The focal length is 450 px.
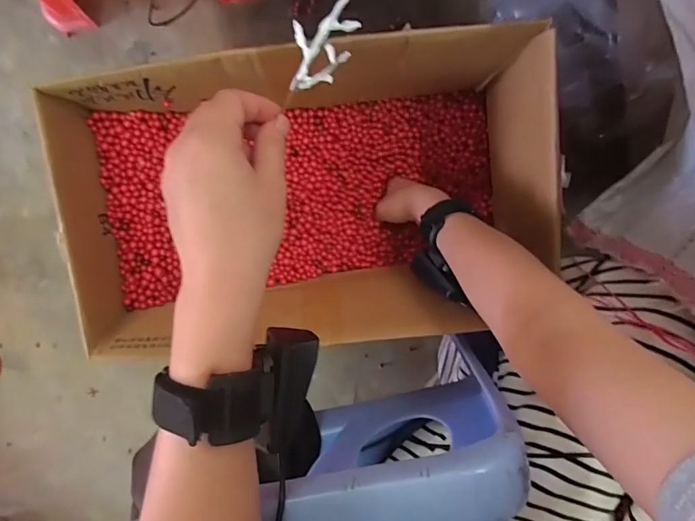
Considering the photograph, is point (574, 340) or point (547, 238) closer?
point (574, 340)

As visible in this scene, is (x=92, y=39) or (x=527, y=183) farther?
(x=92, y=39)

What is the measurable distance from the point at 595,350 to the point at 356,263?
30.7cm

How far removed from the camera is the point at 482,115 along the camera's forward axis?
0.523 m

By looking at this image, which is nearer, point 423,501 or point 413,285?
point 423,501

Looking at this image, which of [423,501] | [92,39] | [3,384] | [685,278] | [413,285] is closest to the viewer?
[423,501]

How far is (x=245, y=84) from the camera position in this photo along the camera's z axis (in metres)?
0.407

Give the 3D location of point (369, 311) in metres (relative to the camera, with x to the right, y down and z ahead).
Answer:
(0.021, 0.050, 0.441)

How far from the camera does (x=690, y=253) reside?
0.368 metres

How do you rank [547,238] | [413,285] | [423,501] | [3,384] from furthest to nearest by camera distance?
[3,384]
[413,285]
[547,238]
[423,501]

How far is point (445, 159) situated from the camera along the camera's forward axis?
0.549m

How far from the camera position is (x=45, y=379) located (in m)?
0.888

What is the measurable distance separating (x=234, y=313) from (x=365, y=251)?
32.3 cm

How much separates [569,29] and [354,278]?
0.537 meters

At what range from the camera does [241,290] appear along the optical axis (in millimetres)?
223

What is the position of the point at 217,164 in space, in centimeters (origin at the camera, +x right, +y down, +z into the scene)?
(-6.2, -4.5, 21.4)

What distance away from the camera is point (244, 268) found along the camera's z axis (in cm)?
22.2

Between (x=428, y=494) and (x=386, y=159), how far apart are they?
1.243 ft

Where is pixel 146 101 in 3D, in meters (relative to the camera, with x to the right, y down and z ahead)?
(-0.194, -0.153, 0.431)

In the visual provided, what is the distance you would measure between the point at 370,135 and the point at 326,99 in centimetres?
6.5

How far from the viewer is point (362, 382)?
0.886 metres

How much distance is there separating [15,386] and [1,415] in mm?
83

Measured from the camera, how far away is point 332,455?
377 mm
